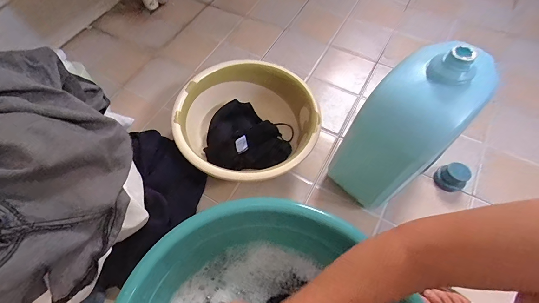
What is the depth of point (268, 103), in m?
0.628
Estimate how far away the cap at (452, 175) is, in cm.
64.2
